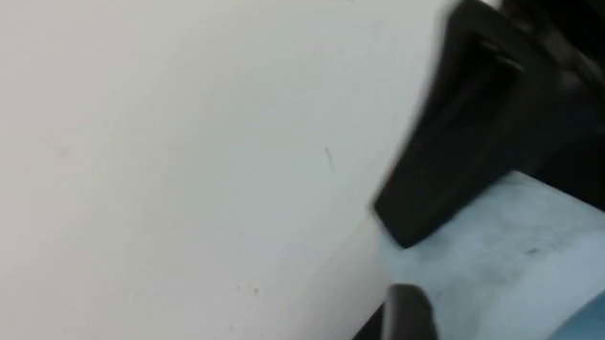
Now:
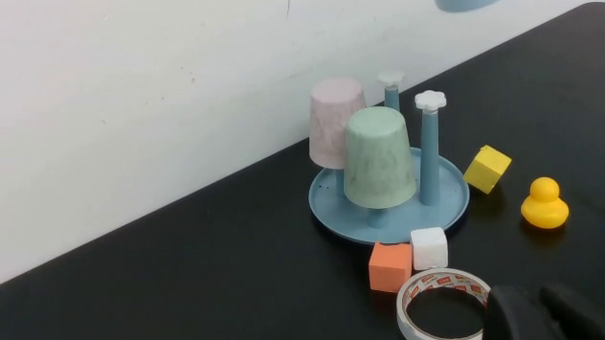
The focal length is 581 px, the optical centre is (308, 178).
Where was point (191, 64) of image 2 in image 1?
[251, 286]
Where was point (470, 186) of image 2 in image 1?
out of view
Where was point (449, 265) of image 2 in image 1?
out of view
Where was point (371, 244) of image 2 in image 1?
out of view
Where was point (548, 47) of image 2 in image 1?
out of view
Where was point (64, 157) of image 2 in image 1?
out of view
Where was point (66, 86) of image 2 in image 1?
out of view
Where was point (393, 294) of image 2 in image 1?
out of view
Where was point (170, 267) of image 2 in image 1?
out of view
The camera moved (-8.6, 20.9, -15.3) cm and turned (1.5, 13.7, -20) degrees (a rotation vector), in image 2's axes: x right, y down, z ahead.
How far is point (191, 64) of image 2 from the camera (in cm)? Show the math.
Match in image 1: (251, 286)
Lens distortion: small
With the camera's turn undone = (251, 286) rotated by (-1.5, -13.7, 20) degrees = (67, 256)
Disparity in y = 256 - 64 = 192 px
Pixels from centre = 256 - 178 = 78 px
Depth = (focal length · move down - pixels from centre · move ahead) / disparity = (581 · 20.9 - 78 · (-15.3)) / 192 = (12142.9 - (-1193.4)) / 192 = 13336.3 / 192 = 69.5 cm
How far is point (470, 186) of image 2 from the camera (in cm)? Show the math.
Match in image 1: out of view, so can't triangulate
Estimated depth ≈ 73.5 cm
